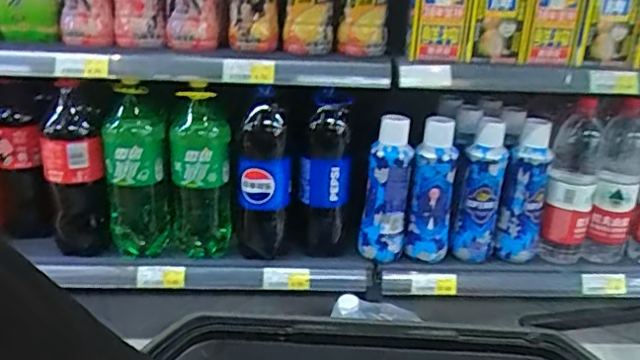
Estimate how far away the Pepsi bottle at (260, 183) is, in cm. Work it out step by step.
Edge pixels: (263, 86), (263, 258)
True size ≈ 31.6 cm
Size in the image = 258 − 86 = 172 px
Focal length ≈ 570 px
Distance = focal length × true size ÷ size in the image = 570 × 31.6 ÷ 172 = 104.7 cm
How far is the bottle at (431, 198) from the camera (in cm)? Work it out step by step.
Edge pixels: (441, 116), (424, 261)
True size ≈ 27.5 cm
Size in the image = √((441 − 424)² + (261 − 116)²) = 146 px
Distance = focal length × true size ÷ size in the image = 570 × 27.5 ÷ 146 = 107.4 cm
